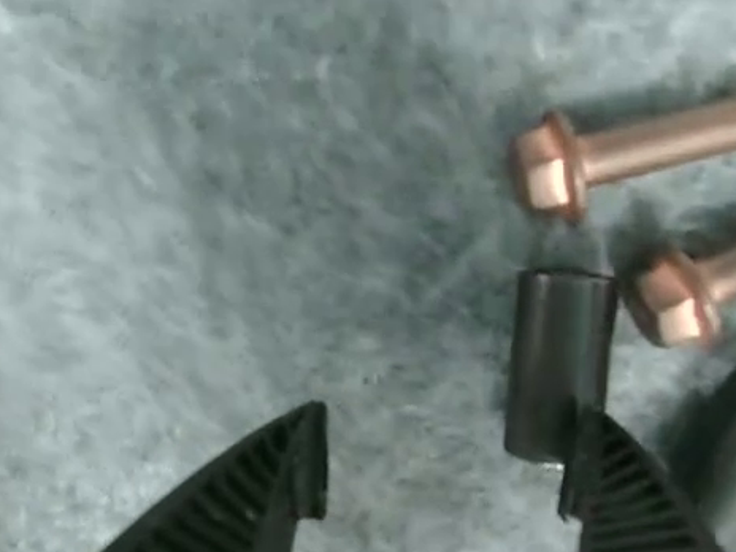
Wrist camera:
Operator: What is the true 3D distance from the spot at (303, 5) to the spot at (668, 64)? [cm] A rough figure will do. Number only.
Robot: 7
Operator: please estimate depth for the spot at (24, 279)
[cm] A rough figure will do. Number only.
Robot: 15
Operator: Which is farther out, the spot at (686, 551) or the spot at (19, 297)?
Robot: spot at (19, 297)
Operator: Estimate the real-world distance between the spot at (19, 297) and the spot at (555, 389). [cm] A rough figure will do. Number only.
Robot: 11
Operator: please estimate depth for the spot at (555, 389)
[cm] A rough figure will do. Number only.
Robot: 12
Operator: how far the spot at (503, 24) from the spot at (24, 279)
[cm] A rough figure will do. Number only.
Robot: 11
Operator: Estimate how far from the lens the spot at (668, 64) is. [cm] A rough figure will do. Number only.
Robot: 13
